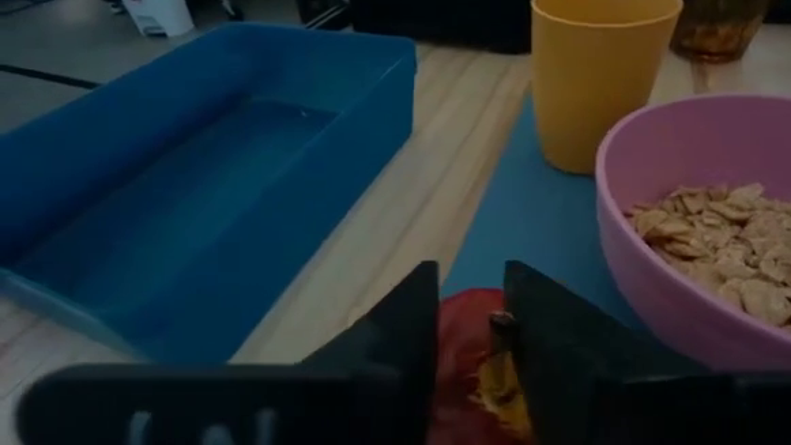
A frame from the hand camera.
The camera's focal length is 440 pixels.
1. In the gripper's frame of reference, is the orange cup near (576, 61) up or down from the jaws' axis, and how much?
49 mm up
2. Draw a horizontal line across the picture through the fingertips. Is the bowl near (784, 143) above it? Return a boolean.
true
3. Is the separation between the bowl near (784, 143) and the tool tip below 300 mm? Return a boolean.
true
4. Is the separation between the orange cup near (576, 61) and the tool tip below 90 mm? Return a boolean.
false
